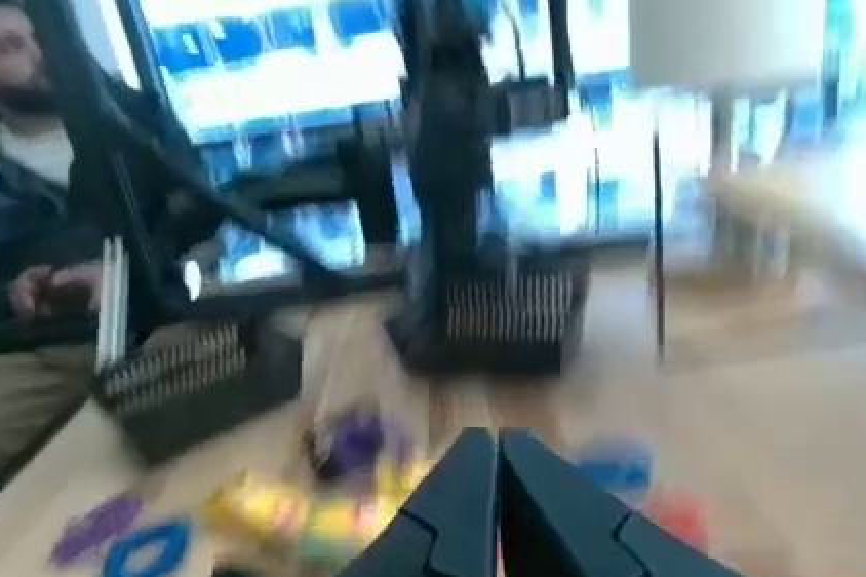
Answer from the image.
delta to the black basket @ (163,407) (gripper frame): 20.8 cm left, 15.6 cm down and 32.2 cm forward
